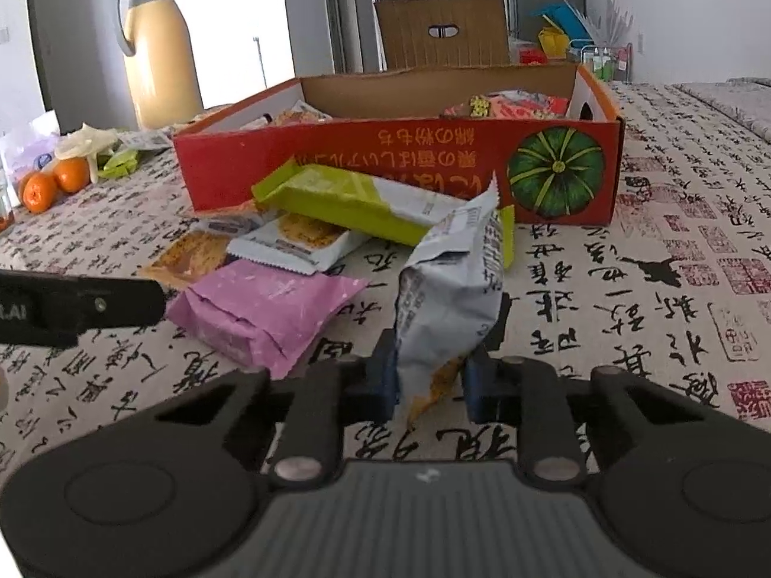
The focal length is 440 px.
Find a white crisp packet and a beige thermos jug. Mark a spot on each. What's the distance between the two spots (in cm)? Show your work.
White crisp packet: at (452, 277), depth ≈ 10.9 cm
Beige thermos jug: at (154, 31), depth ≈ 59.8 cm
Offset across the image ≈ 61.1 cm
Depth offset = 59.8 − 10.9 = 48.9 cm
Distance = √(offset across the image² + depth offset²) = √(61.1² + 48.9²) = 78.3 cm
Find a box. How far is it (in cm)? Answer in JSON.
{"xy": [452, 154], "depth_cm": 25.9}
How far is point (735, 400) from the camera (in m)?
0.14
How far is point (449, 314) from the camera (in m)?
0.11
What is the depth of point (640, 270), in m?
0.22
